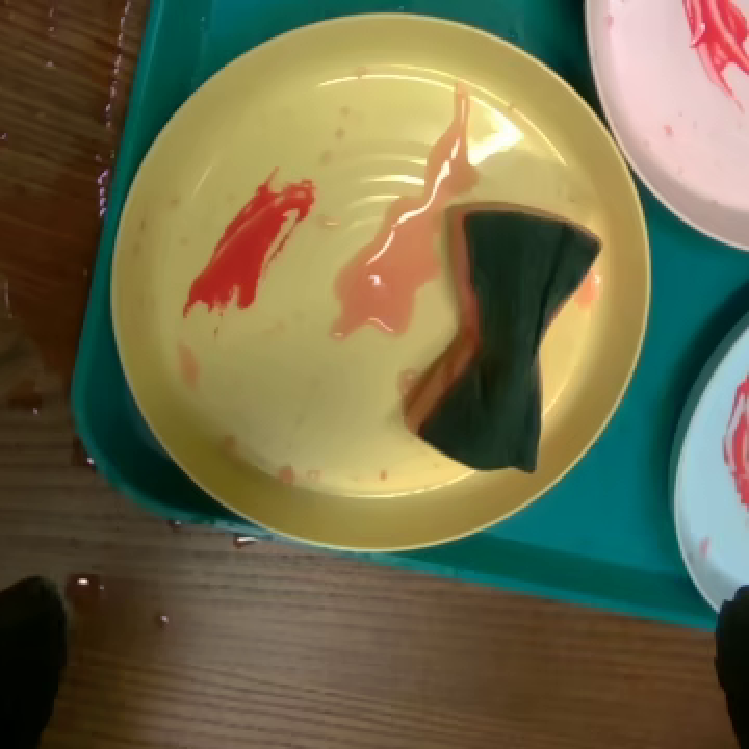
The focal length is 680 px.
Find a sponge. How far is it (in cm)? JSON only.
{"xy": [523, 252], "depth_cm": 22.7}
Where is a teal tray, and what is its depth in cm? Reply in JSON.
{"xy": [583, 550], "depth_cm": 30.0}
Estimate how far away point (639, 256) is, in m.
0.242
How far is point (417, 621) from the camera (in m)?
0.298
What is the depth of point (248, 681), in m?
0.295
